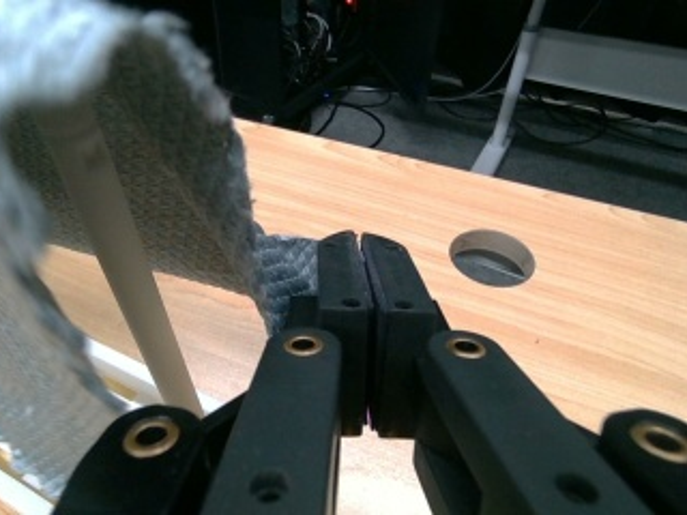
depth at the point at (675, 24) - 1.47 meters.
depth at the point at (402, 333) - 0.08 meters.
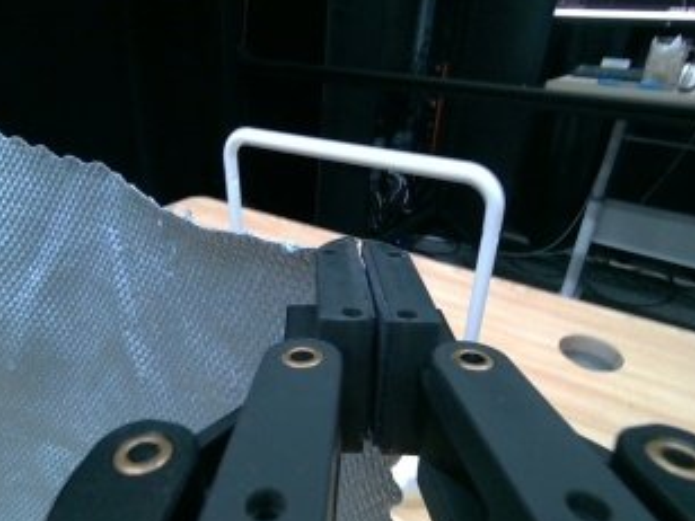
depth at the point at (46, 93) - 1.12 meters.
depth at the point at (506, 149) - 1.58 meters.
